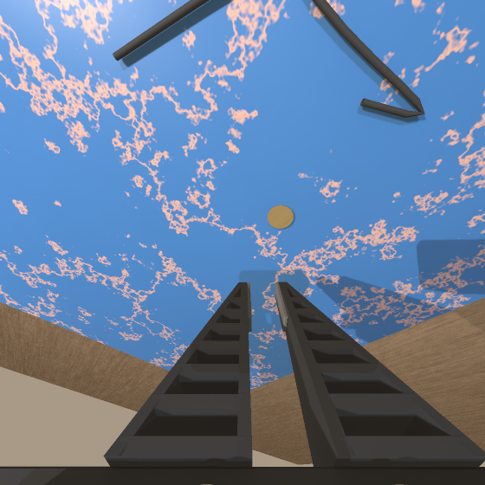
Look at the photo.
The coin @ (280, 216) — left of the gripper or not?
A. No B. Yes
A.
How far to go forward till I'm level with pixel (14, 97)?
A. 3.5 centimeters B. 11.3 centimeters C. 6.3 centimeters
C.
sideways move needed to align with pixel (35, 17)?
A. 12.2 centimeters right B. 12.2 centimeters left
B.
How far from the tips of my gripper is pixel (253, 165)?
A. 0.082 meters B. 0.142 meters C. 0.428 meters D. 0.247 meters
A.
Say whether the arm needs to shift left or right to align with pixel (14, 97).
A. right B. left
B.
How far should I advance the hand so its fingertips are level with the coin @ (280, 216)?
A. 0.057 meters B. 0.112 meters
A.
